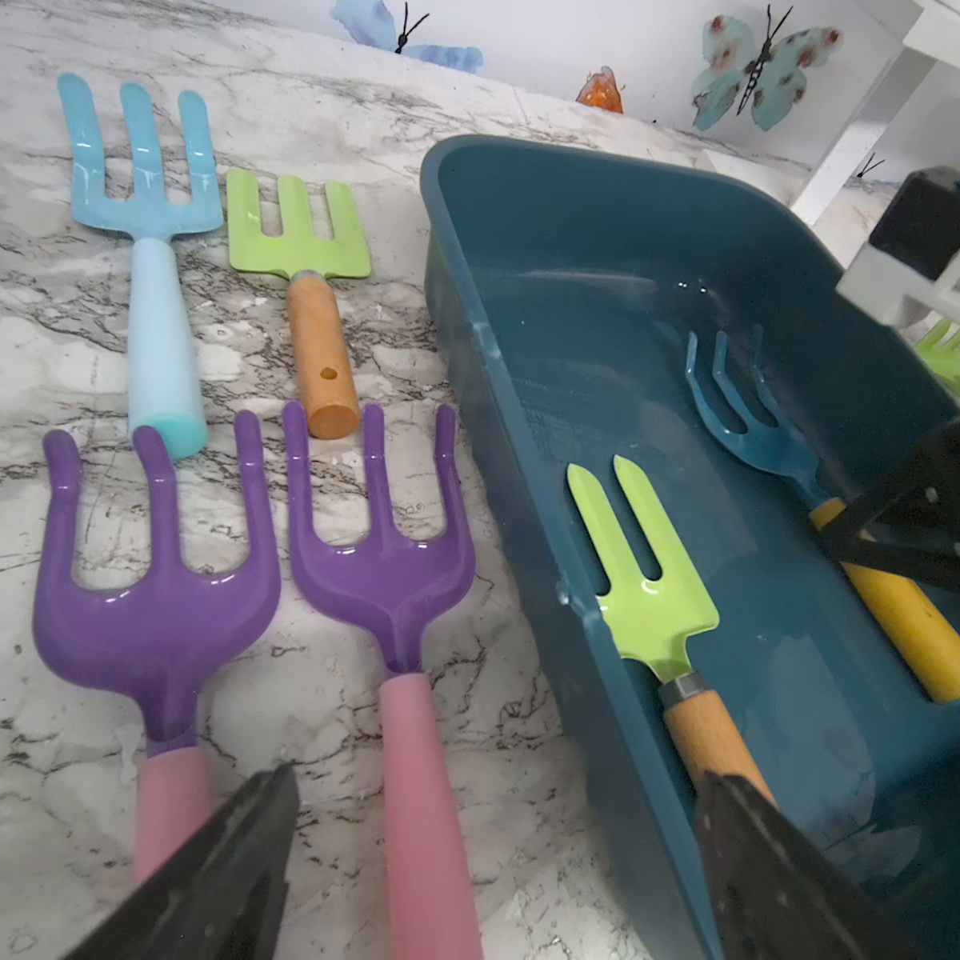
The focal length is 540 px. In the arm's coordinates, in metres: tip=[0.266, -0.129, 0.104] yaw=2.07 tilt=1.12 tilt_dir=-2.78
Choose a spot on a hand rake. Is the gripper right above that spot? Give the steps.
Hand rake: at (757, 432)
Going straight down, the gripper lands at: (419, 837)
Error right in the image ~ 0.181 m
Error up in the image ~ 0.192 m
Image right, in the arm's axes = (cos(yaw), sin(yaw)) = (cos(2.07), sin(2.07)) = (-0.479, 0.878)
Image up, in the arm's axes = (-sin(yaw), cos(yaw)) = (-0.878, -0.479)
Move = error right * image right + error up * image up = 0.181 * (-0.479, 0.878) + 0.192 * (-0.878, -0.479) = (-0.255, 0.067) m
New position = tip + move = (0.266, -0.129) + (-0.255, 0.067) = (0.011, -0.062) m
Length of the move = sqrt((-0.255)**2 + 0.067**2) = 0.264 m
Lined up (within 0.02 m)? 0.264 >= 0.02, so no
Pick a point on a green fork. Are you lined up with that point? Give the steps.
Green fork: at (663, 615)
Going straight down, the gripper lands at: (419, 837)
Error right in the image ~ 0.098 m
Error up in the image ~ 0.078 m
Image right, in the arm's axes = (cos(yaw), sin(yaw)) = (cos(2.07), sin(2.07)) = (-0.479, 0.878)
Image up, in the arm's axes = (-sin(yaw), cos(yaw)) = (-0.878, -0.479)
Move = error right * image right + error up * image up = 0.098 * (-0.479, 0.878) + 0.078 * (-0.878, -0.479) = (-0.115, 0.049) m
New position = tip + move = (0.266, -0.129) + (-0.115, 0.049) = (0.151, -0.080) m
Length of the move = sqrt((-0.115)**2 + 0.049**2) = 0.125 m
Lined up (within 0.02 m)? 0.125 >= 0.02, so no
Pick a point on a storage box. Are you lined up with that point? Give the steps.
Storage box: at (590, 274)
Going straight down, the gripper lands at: (419, 837)
Error right in the image ~ 0.084 m
Error up in the image ~ 0.287 m
Image right, in the arm's axes = (cos(yaw), sin(yaw)) = (cos(2.07), sin(2.07)) = (-0.479, 0.878)
Image up, in the arm's axes = (-sin(yaw), cos(yaw)) = (-0.878, -0.479)
Move = error right * image right + error up * image up = 0.084 * (-0.479, 0.878) + 0.287 * (-0.878, -0.479) = (-0.292, -0.064) m
New position = tip + move = (0.266, -0.129) + (-0.292, -0.064) = (-0.026, -0.193) m
Length of the move = sqrt((-0.292)**2 + (-0.064)**2) = 0.299 m
Lined up (within 0.02 m)? 0.299 >= 0.02, so no
